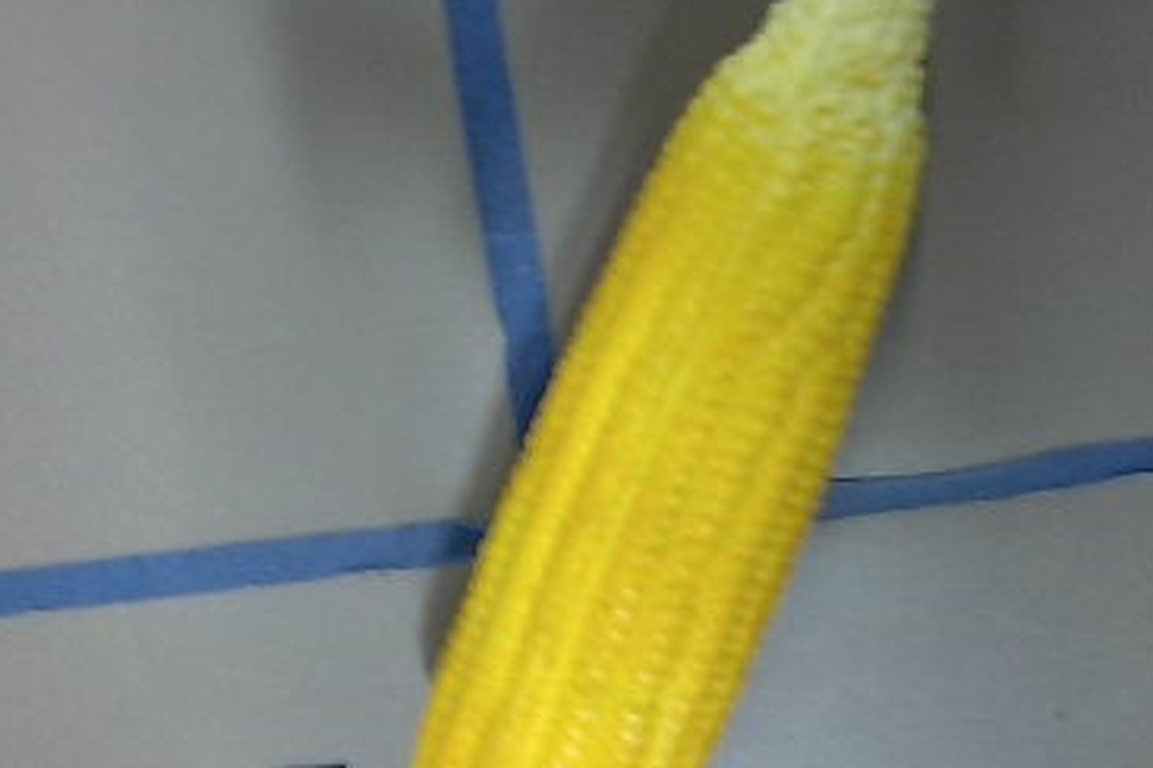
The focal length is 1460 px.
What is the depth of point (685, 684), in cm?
24.6
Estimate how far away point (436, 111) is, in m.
0.266
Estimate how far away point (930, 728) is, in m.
0.304
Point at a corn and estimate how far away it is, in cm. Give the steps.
Position in the image: (685, 451)
Edges: (560, 363), (830, 476)
Apparent size = √((830 - 560)² + (476 - 363)²) = 293 px
Actual size ≈ 5.0 cm
Depth = focal length × actual size / apparent size = 1460 × 5.0 / 293 = 24.9 cm
